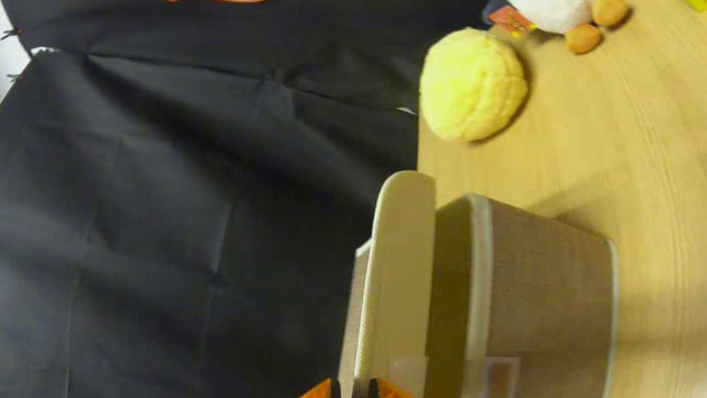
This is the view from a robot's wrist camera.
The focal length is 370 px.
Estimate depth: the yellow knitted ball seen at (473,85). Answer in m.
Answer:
0.445 meters.
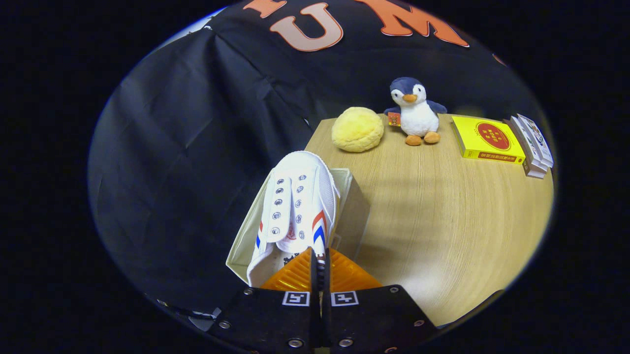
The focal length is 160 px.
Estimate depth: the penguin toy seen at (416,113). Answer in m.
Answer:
0.346 meters.
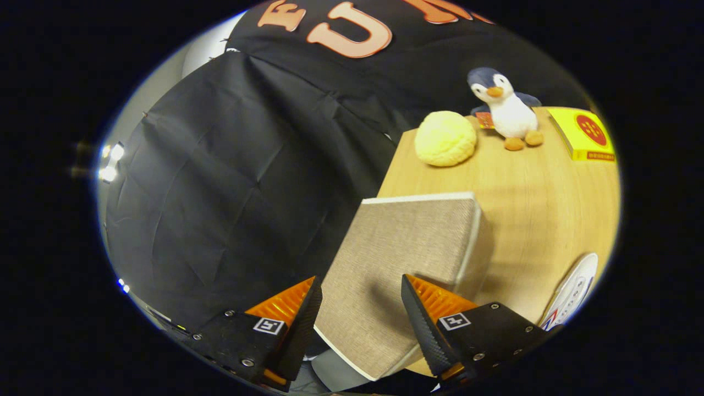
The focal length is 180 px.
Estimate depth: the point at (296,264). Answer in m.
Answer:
0.836 meters.
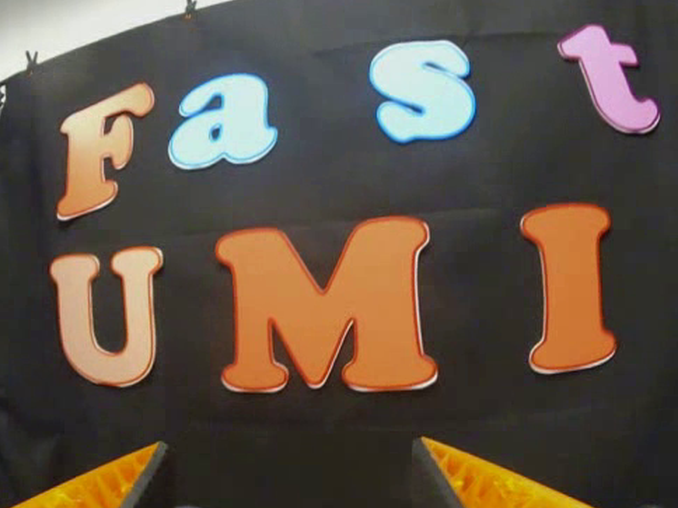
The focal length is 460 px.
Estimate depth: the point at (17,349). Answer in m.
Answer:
0.895 meters.
